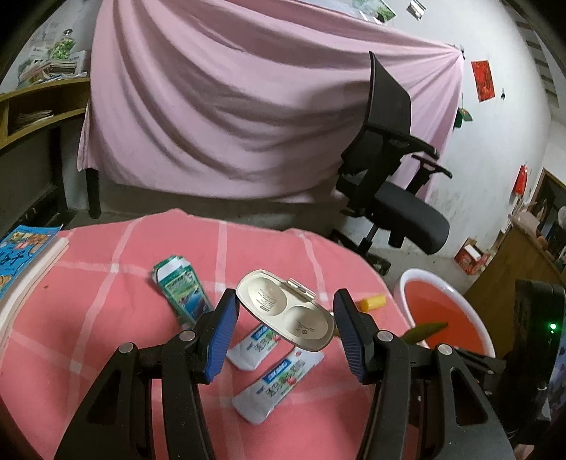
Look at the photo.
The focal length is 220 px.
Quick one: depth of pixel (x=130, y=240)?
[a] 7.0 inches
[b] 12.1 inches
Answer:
a
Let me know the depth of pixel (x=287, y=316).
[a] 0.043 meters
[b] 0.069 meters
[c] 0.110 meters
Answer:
c
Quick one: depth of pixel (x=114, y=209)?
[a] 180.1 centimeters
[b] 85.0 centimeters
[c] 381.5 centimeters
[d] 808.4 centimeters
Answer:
b
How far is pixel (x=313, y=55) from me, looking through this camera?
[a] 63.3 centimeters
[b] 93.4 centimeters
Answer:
a
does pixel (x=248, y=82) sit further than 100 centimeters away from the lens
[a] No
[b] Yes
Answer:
a
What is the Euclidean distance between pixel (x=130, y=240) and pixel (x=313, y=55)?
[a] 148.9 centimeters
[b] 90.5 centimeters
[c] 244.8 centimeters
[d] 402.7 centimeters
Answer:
b
